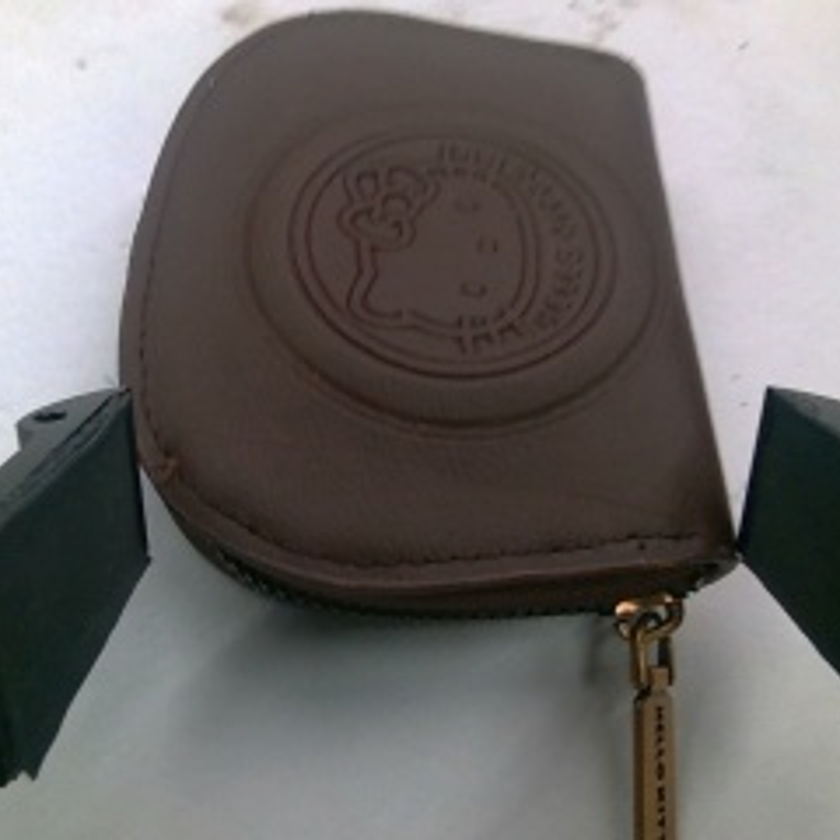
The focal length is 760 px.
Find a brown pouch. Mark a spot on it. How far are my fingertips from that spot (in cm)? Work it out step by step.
Where the fingertips would meet: pixel (439, 470), depth ≈ 11.4 cm
Brown pouch: pixel (414, 365), depth ≈ 10.4 cm
Forward = object depth - fingertip depth = 10.4 - 11.4 = -1.0 cm
Right of the fingertips ≈ -0.4 cm
Down from the fingertips ≈ -1.5 cm
Distance = √(forward² + right² + down²) = √((-1.0)² + (-0.4)² + (-1.5)²) = 1.8 cm
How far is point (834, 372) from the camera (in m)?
0.14
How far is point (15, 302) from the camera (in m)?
0.14
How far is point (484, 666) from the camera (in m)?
0.11
